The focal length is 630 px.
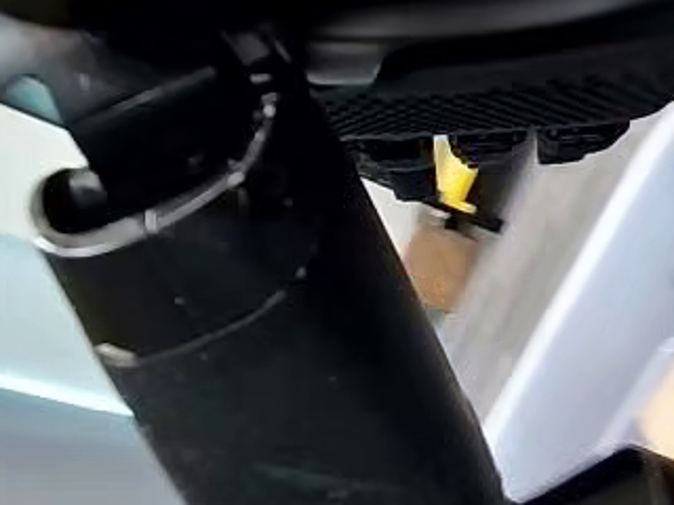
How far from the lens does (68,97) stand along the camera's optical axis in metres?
0.064

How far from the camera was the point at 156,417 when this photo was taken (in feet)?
0.238

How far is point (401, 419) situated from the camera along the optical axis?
0.074 meters

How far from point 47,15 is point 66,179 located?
0.020m

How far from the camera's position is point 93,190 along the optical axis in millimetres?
69

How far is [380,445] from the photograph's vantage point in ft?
0.239

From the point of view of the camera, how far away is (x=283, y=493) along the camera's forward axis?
73mm

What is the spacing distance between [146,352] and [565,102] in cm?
5.5

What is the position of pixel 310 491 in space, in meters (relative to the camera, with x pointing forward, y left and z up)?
(0.073, 0.003, -0.028)

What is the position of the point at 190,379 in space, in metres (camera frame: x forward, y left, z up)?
(0.069, 0.015, -0.014)

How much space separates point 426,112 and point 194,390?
0.041 meters

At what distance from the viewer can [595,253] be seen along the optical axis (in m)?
0.401

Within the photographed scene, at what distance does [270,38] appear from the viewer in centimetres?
6.3

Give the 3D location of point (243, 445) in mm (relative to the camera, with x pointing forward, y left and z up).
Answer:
(72, 10, -22)

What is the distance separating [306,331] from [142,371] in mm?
18

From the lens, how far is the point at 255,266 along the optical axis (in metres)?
0.065

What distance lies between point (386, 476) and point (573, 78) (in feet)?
0.164
